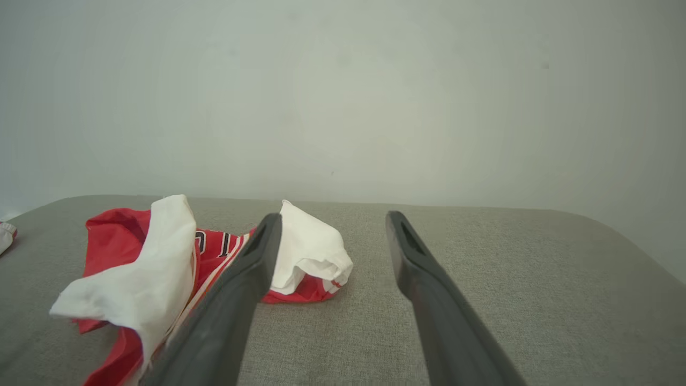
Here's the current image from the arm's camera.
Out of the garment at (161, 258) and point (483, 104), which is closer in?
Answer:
garment at (161, 258)
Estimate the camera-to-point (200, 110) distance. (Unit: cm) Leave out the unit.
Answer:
55.2
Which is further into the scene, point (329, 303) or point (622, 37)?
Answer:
point (622, 37)
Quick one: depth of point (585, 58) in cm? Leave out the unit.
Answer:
41.1
